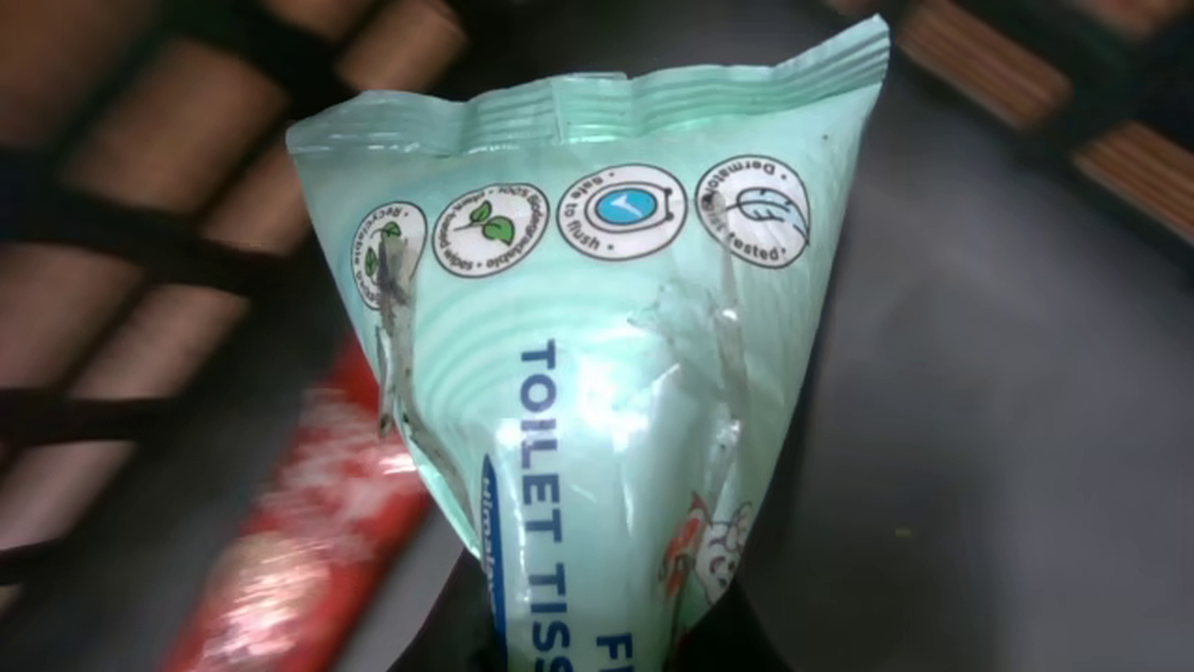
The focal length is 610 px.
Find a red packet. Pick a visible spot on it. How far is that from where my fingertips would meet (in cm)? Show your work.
Where the fingertips would meet: pixel (593, 552), depth: about 9.5 cm
Red packet: pixel (333, 521), depth: about 12.1 cm
Forward = object depth - fingertip depth = 12.1 - 9.5 = 2.6 cm
Right of the fingertips: about -5.3 cm
Down from the fingertips: about 0.3 cm
Total distance = sqrt(forward^2 + right^2 + down^2) = sqrt(2.6^2 + (-5.3)^2 + 0.3^2) = 5.9 cm
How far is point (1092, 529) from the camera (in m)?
0.113
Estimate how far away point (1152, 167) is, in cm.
9.4
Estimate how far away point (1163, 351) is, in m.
0.113
